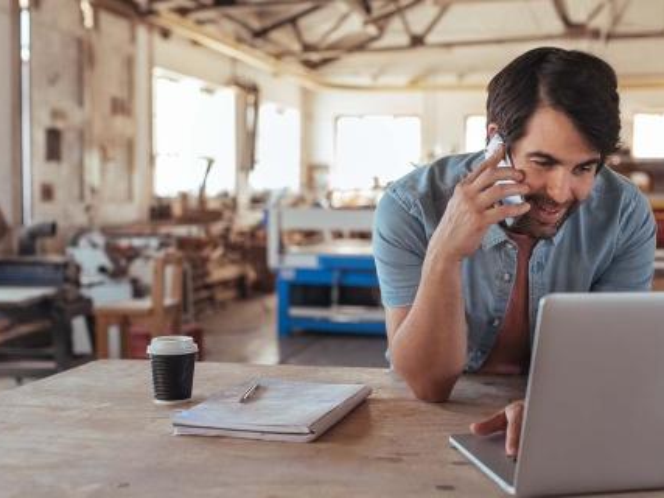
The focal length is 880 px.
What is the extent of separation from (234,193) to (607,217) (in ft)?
28.9

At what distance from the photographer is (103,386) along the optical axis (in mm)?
1624

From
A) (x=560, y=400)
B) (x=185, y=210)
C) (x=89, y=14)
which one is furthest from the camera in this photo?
(x=185, y=210)

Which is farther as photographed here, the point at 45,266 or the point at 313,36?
the point at 313,36

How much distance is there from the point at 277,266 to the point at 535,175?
13.1 ft

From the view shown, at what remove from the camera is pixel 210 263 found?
8.44 m

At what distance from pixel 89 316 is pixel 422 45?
695 centimetres

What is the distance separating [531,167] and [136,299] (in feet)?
15.2

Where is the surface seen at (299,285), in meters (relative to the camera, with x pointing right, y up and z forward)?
(-0.20, -0.22, 5.44)

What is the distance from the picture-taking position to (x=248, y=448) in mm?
1232

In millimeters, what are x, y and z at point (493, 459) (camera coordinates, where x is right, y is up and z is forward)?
(212, -276, 1149)

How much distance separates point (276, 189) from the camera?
12.0 m

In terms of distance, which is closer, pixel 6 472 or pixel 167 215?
pixel 6 472

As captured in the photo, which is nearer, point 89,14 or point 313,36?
point 89,14

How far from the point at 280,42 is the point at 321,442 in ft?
34.4

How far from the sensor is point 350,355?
4.74 m

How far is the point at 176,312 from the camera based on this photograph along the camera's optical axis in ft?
17.7

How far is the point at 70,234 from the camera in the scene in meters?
7.18

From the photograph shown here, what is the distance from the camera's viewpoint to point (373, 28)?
31.9ft

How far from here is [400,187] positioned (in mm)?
1754

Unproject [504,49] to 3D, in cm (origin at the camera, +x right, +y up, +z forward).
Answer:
(241, 279, 1222)

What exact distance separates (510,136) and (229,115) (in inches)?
357

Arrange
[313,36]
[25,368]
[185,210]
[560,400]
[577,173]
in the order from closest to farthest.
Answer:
[560,400] → [577,173] → [25,368] → [185,210] → [313,36]
